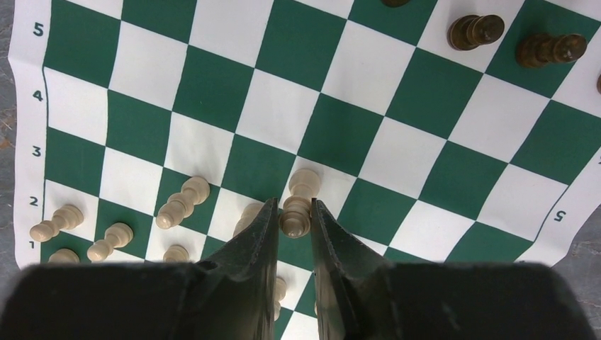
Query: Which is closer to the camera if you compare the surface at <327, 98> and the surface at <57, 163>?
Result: The surface at <327, 98>.
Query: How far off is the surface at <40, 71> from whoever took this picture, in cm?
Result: 17.1 centimeters.
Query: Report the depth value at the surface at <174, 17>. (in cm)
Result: 15.6 centimeters.
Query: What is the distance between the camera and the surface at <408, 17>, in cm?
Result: 14.6 centimeters.
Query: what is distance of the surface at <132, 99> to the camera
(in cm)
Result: 17.2 centimeters.
